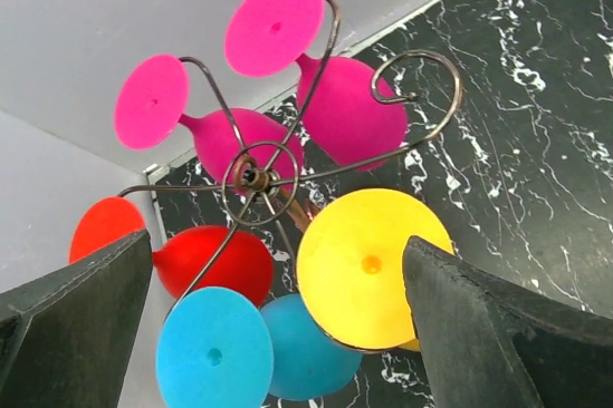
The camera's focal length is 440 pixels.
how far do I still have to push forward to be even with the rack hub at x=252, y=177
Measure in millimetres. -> 97 mm.
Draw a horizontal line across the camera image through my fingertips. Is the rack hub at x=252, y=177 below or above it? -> Above.
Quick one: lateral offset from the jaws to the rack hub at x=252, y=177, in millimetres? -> Left: 16 mm.
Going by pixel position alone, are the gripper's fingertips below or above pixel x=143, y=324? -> Above.
